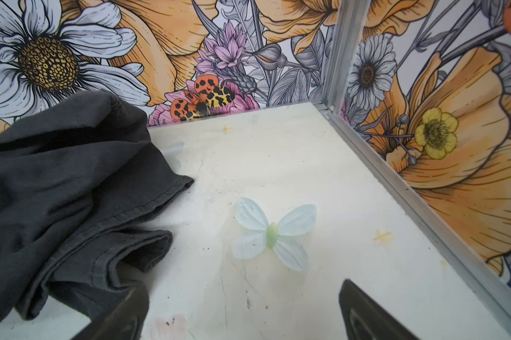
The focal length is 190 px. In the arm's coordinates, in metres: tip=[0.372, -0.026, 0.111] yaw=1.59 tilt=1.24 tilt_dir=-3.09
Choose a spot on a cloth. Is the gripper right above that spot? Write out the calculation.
Cloth: pixel (74, 177)
Where the gripper would land: (253, 332)
Offset right in the image ≈ -0.168 m
Offset up in the image ≈ 0.109 m
Image right, in the arm's axes = (cos(yaw), sin(yaw)) = (cos(1.59), sin(1.59)) = (-0.019, 1.000)
Image up, in the arm's axes = (-sin(yaw), cos(yaw)) = (-1.000, -0.019)
Move = offset right · image right + offset up · image up = -0.168 · (-0.019, 1.000) + 0.109 · (-1.000, -0.019) = (-0.106, -0.170) m
Goal = tip + move = (0.372, -0.026) + (-0.106, -0.170) = (0.266, -0.196) m
Length of the move = √((-0.106)² + (-0.170)²) = 0.200 m
Lined up (within 0.02 m)? 0.200 ≥ 0.02, so no
